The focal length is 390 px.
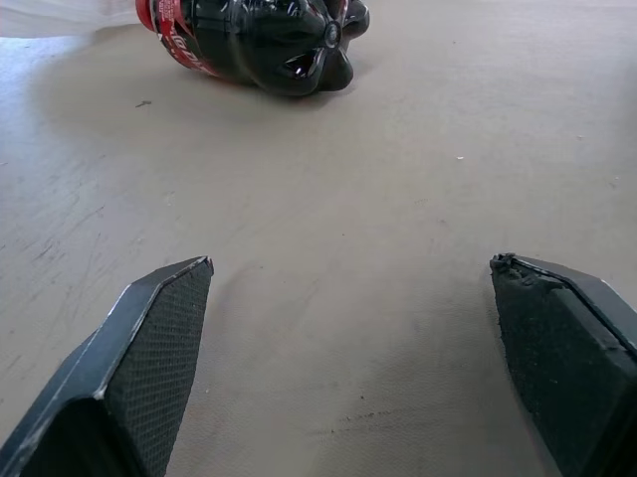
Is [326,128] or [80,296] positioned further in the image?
[326,128]

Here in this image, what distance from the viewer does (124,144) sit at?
17.8 cm

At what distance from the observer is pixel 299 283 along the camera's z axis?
0.114 metres

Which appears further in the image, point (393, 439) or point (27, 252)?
point (27, 252)

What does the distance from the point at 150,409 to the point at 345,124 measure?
13.9cm

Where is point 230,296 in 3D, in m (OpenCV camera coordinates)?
(-0.024, 0.017, 0.113)

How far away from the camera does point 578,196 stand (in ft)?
0.414

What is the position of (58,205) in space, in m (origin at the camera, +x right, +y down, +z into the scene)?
(-0.099, -0.012, 0.150)

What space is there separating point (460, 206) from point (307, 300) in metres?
0.061

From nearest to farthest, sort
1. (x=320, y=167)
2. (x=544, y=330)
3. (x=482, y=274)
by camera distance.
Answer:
(x=544, y=330) < (x=482, y=274) < (x=320, y=167)

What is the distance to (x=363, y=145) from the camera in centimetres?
16.0

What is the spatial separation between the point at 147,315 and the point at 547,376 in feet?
0.240

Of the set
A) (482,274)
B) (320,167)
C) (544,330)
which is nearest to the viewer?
(544,330)

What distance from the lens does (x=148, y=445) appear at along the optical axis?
0.208 ft

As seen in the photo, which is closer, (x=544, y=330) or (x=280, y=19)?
(x=544, y=330)

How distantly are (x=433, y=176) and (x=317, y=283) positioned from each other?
0.062 meters

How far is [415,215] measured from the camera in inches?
5.06

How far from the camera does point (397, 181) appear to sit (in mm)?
142

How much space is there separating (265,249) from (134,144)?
96 millimetres

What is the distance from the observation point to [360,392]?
0.091 meters

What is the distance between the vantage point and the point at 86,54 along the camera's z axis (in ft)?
0.876

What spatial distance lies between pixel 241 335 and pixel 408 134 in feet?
0.352

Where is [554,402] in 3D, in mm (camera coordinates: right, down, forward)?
(44, 30, 70)
